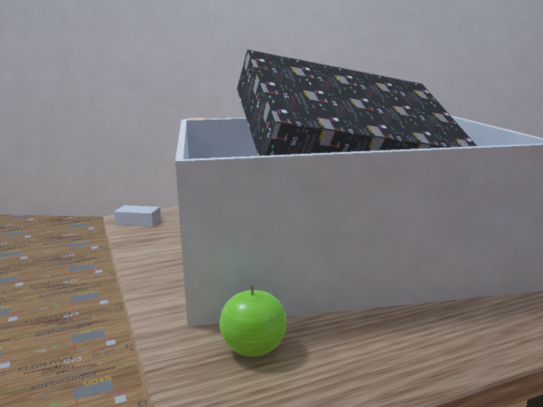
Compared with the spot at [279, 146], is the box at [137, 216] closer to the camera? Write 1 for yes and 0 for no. 0
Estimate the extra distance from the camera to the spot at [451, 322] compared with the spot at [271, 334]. My estimate is 0.069 m.
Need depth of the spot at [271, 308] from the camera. The camera is 0.448 m from the spot at [271, 308].
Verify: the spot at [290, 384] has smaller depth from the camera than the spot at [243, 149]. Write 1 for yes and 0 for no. 1
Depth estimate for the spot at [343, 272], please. It's 0.527 m away.
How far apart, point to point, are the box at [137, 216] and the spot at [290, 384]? It's about 0.470 m.
